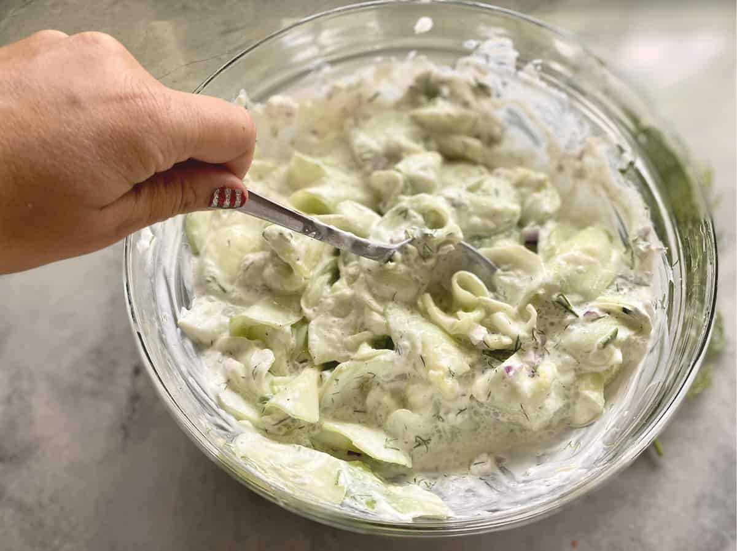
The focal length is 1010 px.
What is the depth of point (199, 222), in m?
0.490
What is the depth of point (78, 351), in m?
0.510
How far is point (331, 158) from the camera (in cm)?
53.4
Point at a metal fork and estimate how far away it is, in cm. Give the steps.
Position in the image: (345, 239)
Endpoints: (212, 199), (493, 272)
Apparent size = √((493 - 212)² + (272 - 199)²) = 290 px
Physical size ≈ 12.9 cm
Distance from the camera = focal length · physical size / apparent size = 1010 · 12.9 / 290 = 44.9 cm
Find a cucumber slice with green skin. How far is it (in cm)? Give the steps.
Position in the image: (365, 442)
Endpoints: (322, 425), (411, 459)
Apparent size = √((411 - 322)² + (459 - 425)²) = 95 px
Physical size ≈ 4.2 cm
Distance from the camera = focal length · physical size / apparent size = 1010 · 4.2 / 95 = 44.7 cm
